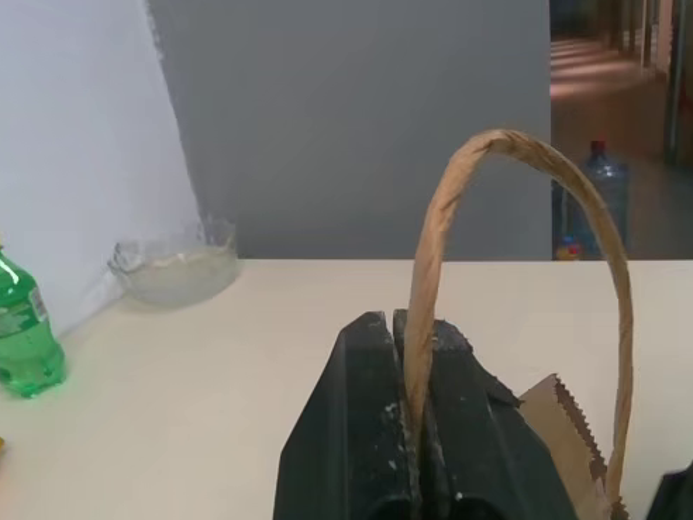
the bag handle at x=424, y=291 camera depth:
7.2cm
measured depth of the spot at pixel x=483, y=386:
6.9cm
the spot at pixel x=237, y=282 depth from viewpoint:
73.1cm
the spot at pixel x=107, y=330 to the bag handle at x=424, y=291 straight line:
65.7cm
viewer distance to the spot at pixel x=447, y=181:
7.4cm
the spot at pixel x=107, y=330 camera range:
65.5cm
